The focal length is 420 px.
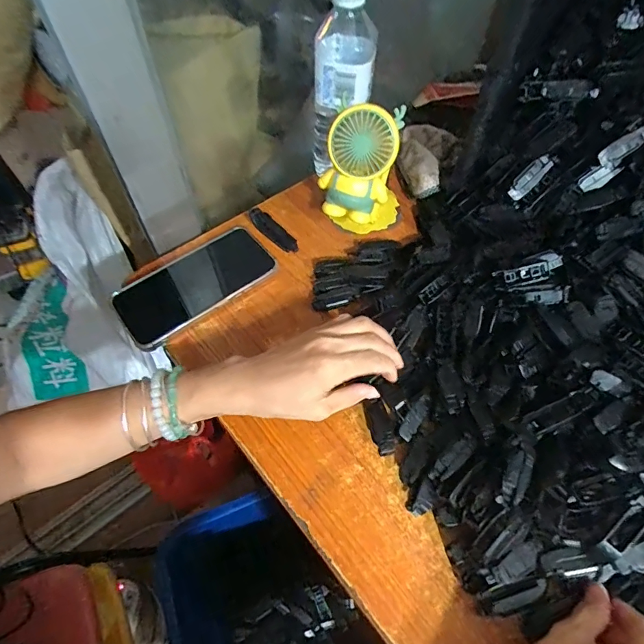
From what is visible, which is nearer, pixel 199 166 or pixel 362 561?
pixel 362 561

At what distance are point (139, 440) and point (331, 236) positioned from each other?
302mm

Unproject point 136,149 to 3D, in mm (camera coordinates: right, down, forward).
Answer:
(-296, -277, 671)

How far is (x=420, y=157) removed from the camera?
516 mm

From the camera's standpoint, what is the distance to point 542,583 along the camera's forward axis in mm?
301

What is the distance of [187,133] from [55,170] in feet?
0.620

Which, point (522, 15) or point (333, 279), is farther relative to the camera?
point (333, 279)

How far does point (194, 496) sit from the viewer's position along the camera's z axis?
853 mm

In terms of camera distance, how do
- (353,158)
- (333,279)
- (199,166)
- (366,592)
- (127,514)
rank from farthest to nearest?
(127,514) > (199,166) > (333,279) > (353,158) > (366,592)

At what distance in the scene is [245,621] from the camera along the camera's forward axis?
694 mm

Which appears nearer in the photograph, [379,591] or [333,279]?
[379,591]

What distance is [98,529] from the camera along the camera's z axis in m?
0.842

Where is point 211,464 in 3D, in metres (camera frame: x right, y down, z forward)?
(-0.224, 0.289, 0.848)

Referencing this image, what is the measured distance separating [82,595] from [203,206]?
548mm

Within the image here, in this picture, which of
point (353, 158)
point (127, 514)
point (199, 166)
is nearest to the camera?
point (353, 158)

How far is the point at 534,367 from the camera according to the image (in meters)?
0.347

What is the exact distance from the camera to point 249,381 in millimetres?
318

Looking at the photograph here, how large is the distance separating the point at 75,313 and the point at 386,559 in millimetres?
581

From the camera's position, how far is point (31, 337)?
2.382 ft

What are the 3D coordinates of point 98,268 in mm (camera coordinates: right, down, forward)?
(-335, -81, 628)

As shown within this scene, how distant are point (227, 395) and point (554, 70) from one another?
45.3 centimetres

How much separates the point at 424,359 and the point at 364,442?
0.094m

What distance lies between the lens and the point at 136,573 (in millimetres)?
791
